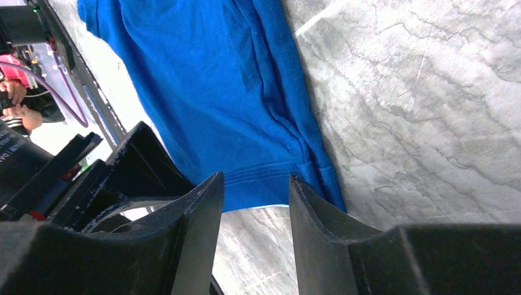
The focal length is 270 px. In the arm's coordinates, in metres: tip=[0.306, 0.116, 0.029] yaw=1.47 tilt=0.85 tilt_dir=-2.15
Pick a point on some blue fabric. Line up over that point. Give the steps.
Blue fabric: at (207, 51)
Where the gripper would land: (272, 169)
Offset right in the picture ≈ -0.053 m
Offset up in the picture ≈ 0.060 m
Picture right, in the arm's axes = (cos(yaw), sin(yaw)) = (cos(1.47), sin(1.47)) = (0.101, 0.995)
Picture up, in the arm's axes = (-sin(yaw), cos(yaw)) = (-0.995, 0.101)
Move = offset right × picture right + offset up × picture up = -0.053 × (0.101, 0.995) + 0.060 × (-0.995, 0.101) = (-0.065, -0.047) m
Target = tip + move = (0.306, 0.116) + (-0.065, -0.047) = (0.241, 0.069) m
Distance to move = √((-0.065)² + (-0.047)²) = 0.080 m
Lined up before the move (within 0.02 m)? 0.080 ≥ 0.02, so no
